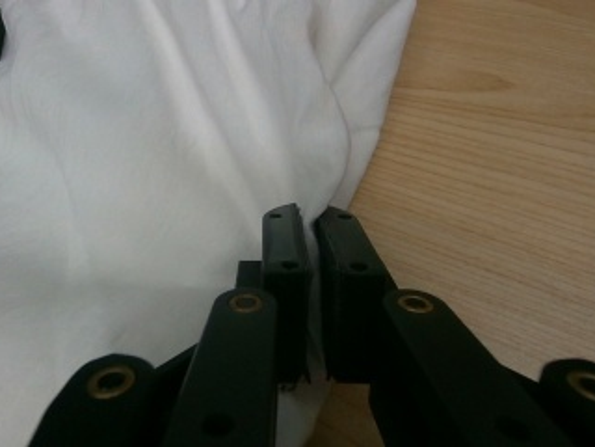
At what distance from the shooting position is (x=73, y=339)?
0.09 metres

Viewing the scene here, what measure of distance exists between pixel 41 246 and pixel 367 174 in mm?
94

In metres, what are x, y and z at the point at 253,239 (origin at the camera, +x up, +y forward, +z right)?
(-0.004, 0.102, -0.011)

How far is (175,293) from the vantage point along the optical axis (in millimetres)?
97

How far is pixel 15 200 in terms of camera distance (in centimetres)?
11.3

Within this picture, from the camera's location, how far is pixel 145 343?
3.56 inches

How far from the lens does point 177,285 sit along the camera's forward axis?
3.84 inches

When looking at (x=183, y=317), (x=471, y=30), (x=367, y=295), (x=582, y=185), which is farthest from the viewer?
(x=471, y=30)

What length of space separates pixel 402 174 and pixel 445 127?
0.03 m

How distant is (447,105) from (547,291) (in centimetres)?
7.0

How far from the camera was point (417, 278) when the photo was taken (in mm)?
115

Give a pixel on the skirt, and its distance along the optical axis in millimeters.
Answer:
[151, 168], 116 millimeters

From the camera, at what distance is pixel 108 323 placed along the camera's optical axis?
9.2cm

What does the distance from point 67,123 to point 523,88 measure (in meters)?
0.16

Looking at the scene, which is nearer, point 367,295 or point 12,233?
point 367,295

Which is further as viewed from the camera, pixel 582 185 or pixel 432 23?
pixel 432 23

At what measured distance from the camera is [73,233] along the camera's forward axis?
0.11 meters

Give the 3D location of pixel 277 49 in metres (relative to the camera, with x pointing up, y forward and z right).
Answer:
(0.062, 0.143, -0.007)
